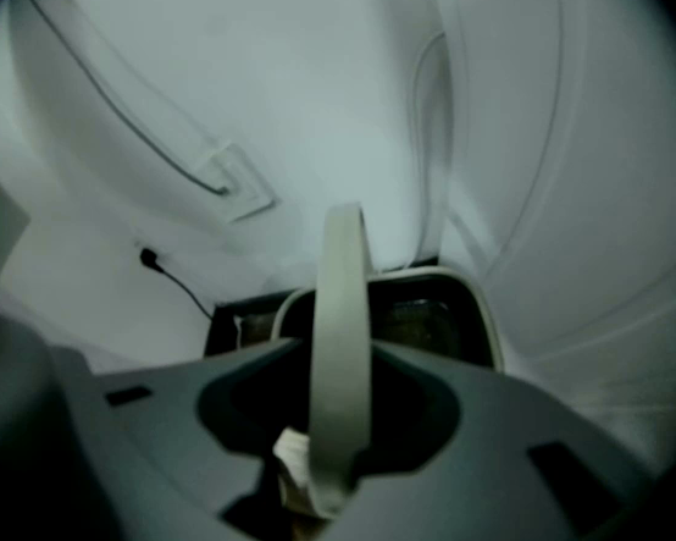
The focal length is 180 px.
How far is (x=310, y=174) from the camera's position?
0.592 ft

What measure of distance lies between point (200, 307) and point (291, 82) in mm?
454

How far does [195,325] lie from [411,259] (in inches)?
20.96

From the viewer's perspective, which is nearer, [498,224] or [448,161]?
[498,224]

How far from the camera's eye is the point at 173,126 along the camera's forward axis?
110 mm

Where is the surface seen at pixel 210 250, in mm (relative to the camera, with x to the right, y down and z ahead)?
(-220, -30, 275)

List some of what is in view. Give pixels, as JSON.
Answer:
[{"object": "container", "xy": [428, 323]}, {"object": "handle", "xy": [339, 335]}]

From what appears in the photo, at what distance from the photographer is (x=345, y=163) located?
172mm

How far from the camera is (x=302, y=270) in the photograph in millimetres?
335

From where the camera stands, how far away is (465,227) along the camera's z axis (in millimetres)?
174

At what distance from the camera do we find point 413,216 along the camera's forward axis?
239 millimetres

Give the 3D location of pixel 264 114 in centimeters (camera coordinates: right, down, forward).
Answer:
(-6.5, -13.9, 12.3)

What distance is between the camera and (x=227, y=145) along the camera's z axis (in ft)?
0.465

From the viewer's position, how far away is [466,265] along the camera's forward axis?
195mm

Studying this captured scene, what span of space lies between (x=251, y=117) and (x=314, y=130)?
0.196ft

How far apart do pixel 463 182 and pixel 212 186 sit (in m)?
0.273

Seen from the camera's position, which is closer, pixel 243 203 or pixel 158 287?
pixel 243 203
